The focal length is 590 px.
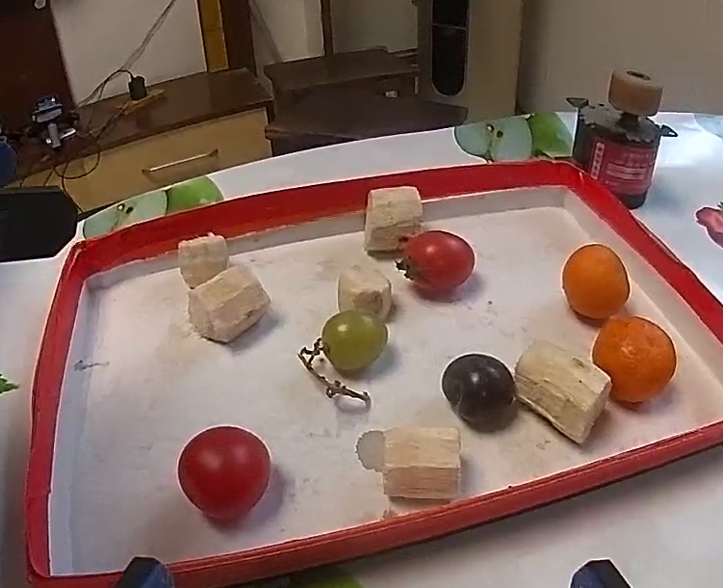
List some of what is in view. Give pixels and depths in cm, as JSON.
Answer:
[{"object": "green fruit", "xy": [353, 338], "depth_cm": 24.2}, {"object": "red-rimmed tray", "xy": [401, 539], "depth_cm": 17.3}, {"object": "dark plum", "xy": [478, 389], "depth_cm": 21.8}, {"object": "dark can", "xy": [622, 148], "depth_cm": 34.3}]

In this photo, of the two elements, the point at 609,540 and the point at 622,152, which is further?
the point at 622,152

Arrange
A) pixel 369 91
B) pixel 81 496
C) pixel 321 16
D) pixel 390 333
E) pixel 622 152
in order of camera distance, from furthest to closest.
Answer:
pixel 321 16 > pixel 369 91 > pixel 622 152 > pixel 390 333 > pixel 81 496

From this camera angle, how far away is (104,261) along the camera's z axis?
1.005 feet

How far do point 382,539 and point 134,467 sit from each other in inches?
4.25

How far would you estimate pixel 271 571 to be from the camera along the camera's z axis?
167 mm

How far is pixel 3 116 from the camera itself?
1.76m

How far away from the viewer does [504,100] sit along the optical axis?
79.48 inches

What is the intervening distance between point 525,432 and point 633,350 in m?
0.06

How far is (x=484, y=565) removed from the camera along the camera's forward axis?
7.17 inches

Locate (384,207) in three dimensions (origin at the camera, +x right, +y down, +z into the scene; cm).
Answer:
(1.2, -4.5, 30.6)

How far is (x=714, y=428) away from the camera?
0.618 feet

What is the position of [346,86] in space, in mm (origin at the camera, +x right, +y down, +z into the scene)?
(-40, -542, 1475)

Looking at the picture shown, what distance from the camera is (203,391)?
246 mm

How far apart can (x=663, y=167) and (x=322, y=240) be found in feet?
0.94

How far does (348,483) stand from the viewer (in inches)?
8.20

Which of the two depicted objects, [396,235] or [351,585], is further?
[396,235]

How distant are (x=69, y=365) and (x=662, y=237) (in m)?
0.35
